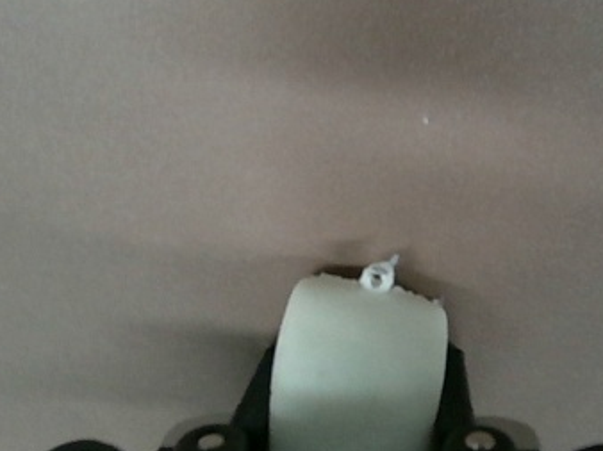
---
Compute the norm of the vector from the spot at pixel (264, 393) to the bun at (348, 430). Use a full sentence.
distance from the spot at pixel (264, 393) to the bun at (348, 430) is roughly 2.3cm
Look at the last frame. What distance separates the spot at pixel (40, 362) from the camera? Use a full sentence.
The spot at pixel (40, 362) appears at a camera distance of 16.1cm.
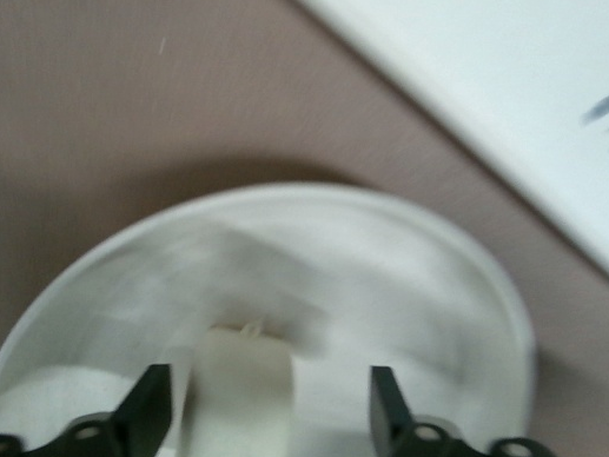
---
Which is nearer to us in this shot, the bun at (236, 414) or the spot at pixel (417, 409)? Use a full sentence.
Of the bun at (236, 414) and the spot at pixel (417, 409), the camera is closer to the bun at (236, 414).
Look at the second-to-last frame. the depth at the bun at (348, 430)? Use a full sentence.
Looking through the camera, the bun at (348, 430) is about 12.6cm away.
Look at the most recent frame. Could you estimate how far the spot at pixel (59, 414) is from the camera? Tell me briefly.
The spot at pixel (59, 414) sits 16.0cm from the camera.
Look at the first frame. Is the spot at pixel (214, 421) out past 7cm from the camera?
yes
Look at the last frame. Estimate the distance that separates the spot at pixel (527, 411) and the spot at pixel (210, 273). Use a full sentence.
Taking depth into account, the spot at pixel (527, 411) and the spot at pixel (210, 273) are 16.5cm apart.
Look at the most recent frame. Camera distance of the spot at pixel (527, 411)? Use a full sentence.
The photo places the spot at pixel (527, 411) at a depth of 21.4cm.
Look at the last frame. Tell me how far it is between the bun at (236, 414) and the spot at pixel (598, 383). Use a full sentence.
Between the bun at (236, 414) and the spot at pixel (598, 383), the distance is 18.4cm.
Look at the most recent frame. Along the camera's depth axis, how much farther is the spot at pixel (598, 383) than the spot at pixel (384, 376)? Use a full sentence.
With the spot at pixel (384, 376) set to zero depth, the spot at pixel (598, 383) sits at 7.7cm.
